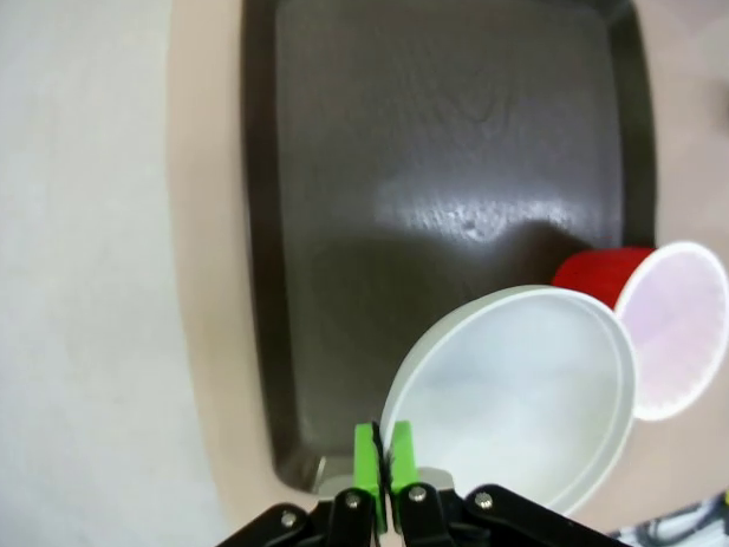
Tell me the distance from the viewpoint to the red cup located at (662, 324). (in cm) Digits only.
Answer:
23.9
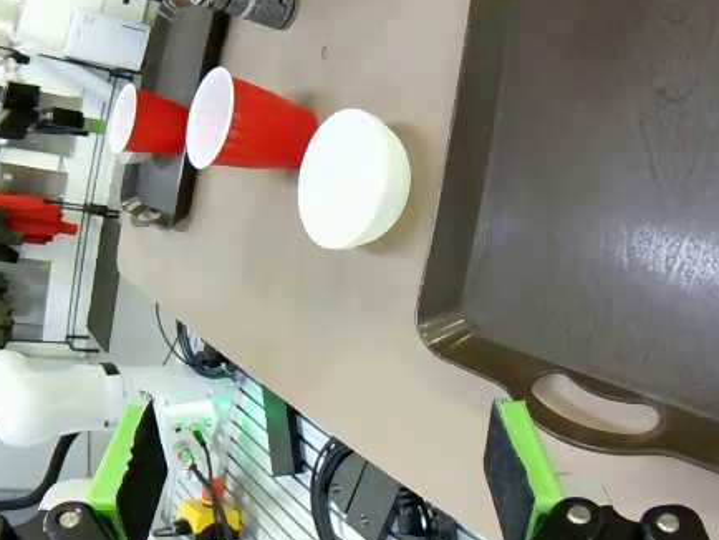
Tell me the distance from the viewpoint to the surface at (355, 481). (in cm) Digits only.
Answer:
69.4
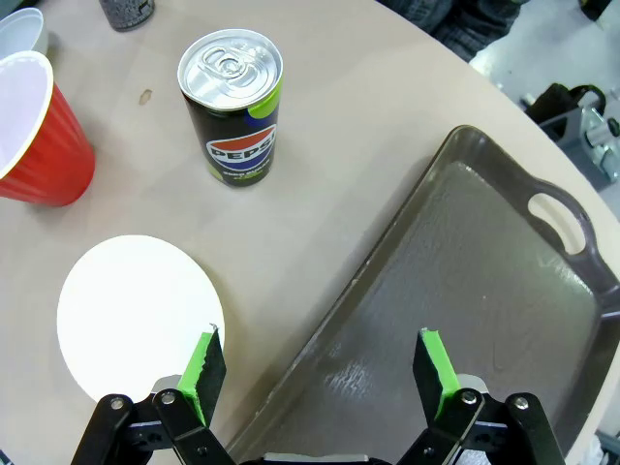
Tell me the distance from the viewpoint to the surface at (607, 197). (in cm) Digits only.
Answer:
108.2
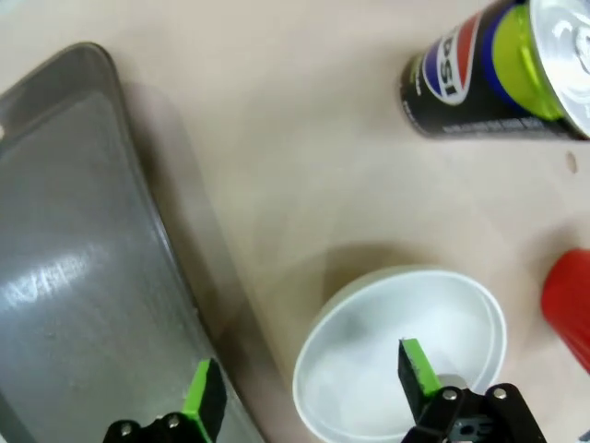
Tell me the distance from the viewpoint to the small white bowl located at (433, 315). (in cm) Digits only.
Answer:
16.3
